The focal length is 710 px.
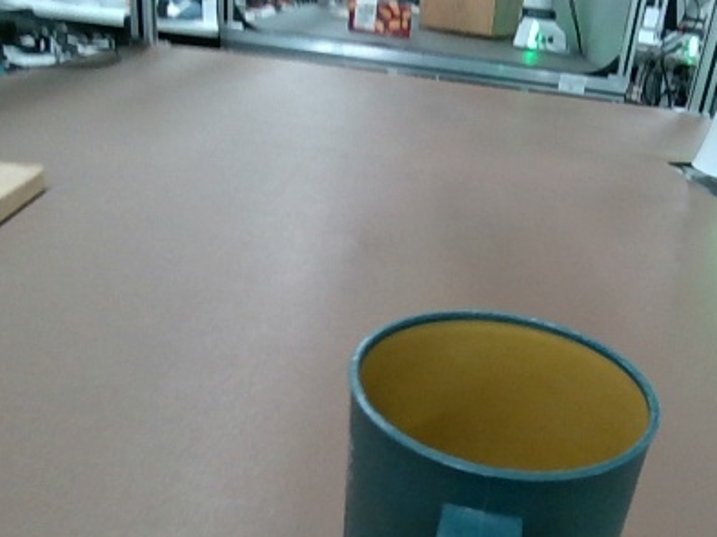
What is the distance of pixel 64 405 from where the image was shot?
0.323 meters

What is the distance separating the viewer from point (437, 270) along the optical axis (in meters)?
0.504

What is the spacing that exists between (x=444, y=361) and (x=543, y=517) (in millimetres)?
71

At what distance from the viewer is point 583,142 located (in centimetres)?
100.9

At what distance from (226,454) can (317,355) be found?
93mm

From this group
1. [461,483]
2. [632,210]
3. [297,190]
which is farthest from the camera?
[632,210]

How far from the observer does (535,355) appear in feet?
0.684

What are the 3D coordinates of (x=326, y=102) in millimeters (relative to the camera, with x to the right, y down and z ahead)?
(-45, -250, 1101)

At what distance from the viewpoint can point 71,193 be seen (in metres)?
0.593

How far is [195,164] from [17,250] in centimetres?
25.7

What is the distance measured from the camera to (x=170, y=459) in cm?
29.2

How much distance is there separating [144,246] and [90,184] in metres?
0.148

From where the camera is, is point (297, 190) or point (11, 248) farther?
point (297, 190)

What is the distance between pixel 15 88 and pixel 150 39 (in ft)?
1.842

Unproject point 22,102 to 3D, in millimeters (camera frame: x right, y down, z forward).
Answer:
(-393, -194, 899)

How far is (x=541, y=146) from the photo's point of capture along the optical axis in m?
0.951

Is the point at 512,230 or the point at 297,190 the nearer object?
the point at 512,230

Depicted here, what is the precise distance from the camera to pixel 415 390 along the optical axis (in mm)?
209

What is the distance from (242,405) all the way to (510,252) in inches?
11.52

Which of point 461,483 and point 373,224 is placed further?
point 373,224

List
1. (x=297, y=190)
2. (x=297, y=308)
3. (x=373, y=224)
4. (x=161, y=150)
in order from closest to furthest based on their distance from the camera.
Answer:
(x=297, y=308)
(x=373, y=224)
(x=297, y=190)
(x=161, y=150)

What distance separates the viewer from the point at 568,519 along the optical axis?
148 mm

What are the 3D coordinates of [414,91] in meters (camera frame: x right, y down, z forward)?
(0.104, -0.319, 1.298)
